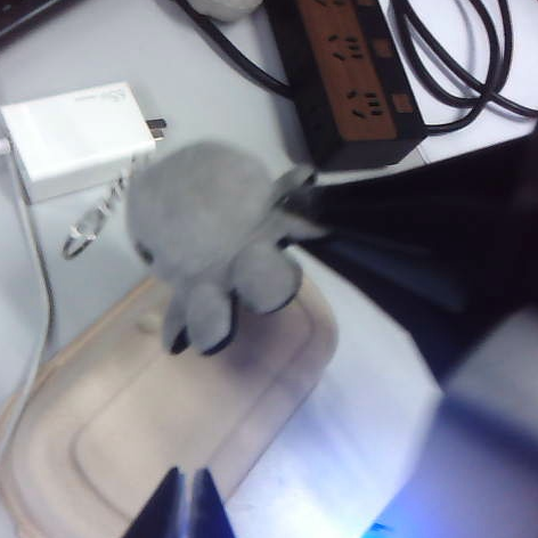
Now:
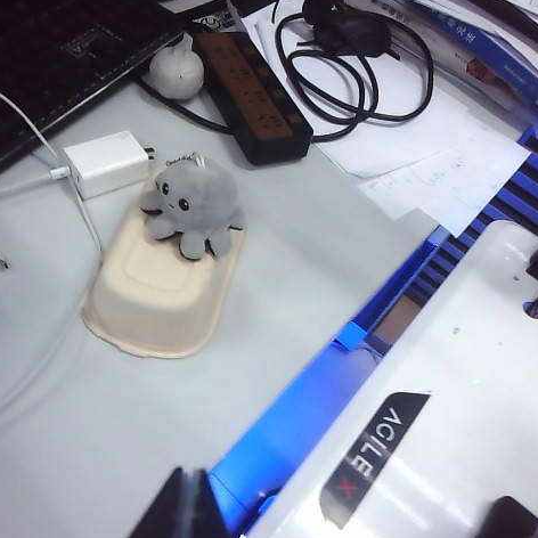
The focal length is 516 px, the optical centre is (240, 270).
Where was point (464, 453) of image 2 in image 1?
out of view
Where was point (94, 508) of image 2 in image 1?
out of view
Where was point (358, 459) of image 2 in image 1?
out of view
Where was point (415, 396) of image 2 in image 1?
out of view
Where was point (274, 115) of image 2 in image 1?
[371, 91]
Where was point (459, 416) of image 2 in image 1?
out of view
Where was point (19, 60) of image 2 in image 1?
out of view
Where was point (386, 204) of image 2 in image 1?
hidden
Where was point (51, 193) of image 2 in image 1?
out of view
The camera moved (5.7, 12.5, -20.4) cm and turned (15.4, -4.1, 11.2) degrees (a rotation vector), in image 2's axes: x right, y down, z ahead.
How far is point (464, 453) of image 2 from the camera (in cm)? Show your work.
Match in image 1: out of view, so can't triangulate
Estimated depth ≈ 40.6 cm
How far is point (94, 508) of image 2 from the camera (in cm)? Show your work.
Match in image 1: out of view, so can't triangulate
Estimated depth ≈ 34.3 cm
